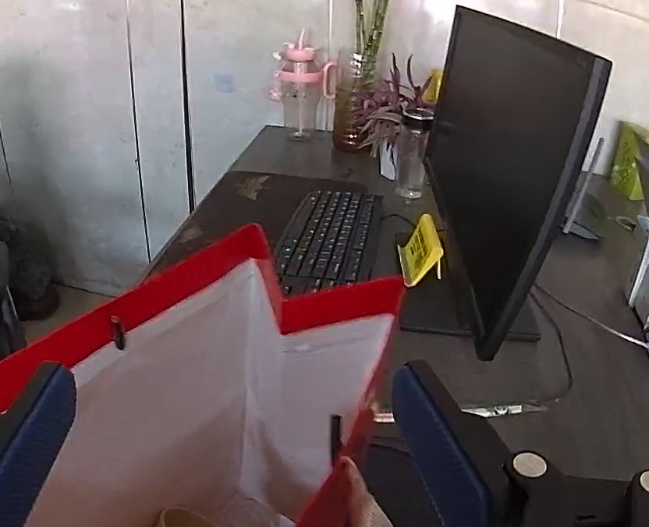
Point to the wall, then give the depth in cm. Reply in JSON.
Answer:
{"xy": [75, 90], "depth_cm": 131.1}

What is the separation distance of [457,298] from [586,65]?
1.347ft

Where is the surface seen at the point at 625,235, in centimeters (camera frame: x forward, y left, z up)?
(91.1, -67.6, 5.0)

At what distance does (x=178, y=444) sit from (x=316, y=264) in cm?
46.3

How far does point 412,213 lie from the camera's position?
0.891 metres

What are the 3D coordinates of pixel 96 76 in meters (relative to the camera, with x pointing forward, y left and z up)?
(1.276, 0.685, 0.582)

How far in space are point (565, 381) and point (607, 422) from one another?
8.3cm

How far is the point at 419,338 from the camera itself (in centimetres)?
60.9

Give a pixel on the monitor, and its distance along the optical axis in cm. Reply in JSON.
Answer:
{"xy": [504, 168], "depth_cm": 48.1}

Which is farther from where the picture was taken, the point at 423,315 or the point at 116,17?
the point at 116,17

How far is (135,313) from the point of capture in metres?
0.191

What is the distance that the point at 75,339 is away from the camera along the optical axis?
0.170 m

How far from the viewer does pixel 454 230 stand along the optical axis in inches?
24.72

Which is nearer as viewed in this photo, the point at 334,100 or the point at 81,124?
the point at 334,100

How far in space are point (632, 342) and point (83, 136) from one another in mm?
1580

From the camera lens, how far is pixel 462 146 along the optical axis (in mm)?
640

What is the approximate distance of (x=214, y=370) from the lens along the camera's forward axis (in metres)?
0.245

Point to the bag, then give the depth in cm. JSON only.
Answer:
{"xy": [207, 316], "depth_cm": 22.4}

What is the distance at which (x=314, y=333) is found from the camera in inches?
8.19

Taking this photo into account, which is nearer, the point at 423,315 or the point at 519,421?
the point at 519,421
